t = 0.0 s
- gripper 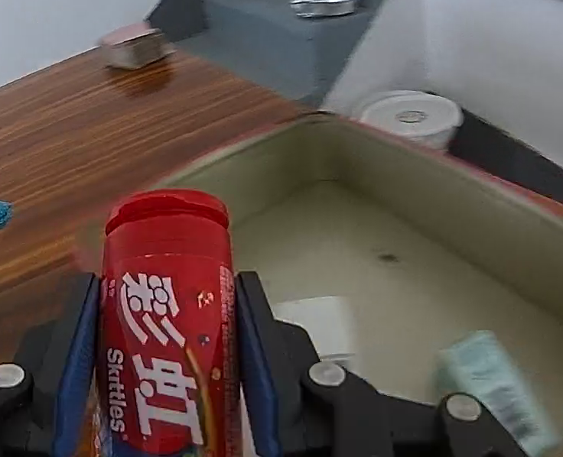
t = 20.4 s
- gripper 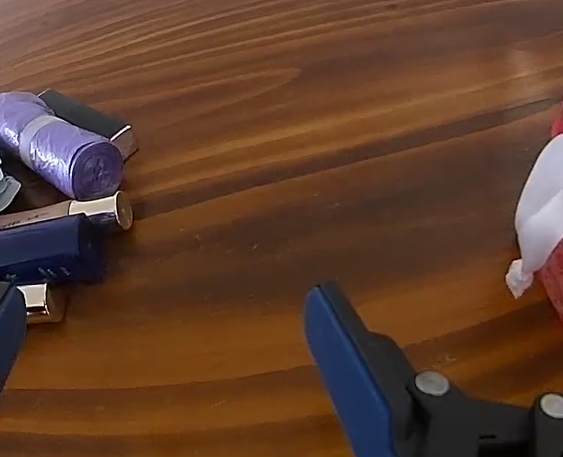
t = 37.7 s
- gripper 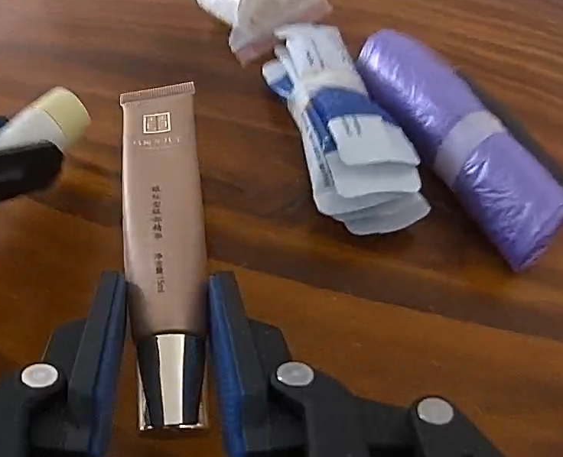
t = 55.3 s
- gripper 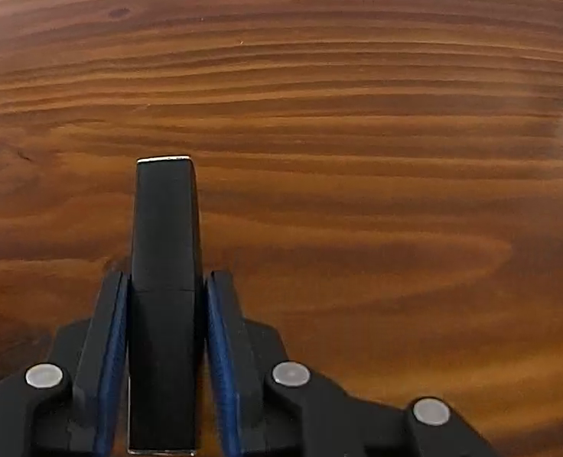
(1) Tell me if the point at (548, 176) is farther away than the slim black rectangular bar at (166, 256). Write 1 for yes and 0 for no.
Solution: 1
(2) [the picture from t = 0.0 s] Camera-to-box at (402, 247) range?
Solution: Approx. 0.272 m
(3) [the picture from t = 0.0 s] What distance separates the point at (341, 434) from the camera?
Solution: Approx. 0.071 m
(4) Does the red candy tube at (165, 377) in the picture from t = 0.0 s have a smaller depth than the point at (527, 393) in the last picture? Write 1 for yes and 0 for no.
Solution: 1
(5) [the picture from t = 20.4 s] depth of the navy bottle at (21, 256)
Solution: Approx. 0.170 m
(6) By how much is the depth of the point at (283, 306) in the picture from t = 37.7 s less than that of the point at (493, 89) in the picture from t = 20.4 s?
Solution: 0.087 m
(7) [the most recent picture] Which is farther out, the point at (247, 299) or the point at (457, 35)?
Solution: The point at (457, 35)
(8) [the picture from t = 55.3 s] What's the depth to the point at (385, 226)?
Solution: Approx. 0.175 m
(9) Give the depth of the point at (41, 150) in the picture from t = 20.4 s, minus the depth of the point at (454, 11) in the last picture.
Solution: -0.062 m
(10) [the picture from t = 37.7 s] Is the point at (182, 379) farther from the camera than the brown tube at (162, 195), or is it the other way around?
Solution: The brown tube at (162, 195)
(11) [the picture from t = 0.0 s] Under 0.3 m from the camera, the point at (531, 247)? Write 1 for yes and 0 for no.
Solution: 1
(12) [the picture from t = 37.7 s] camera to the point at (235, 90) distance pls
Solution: Approx. 0.200 m
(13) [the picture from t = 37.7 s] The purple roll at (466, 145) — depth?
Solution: Approx. 0.142 m
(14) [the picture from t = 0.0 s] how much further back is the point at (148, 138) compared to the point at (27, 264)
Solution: Approx. 0.130 m
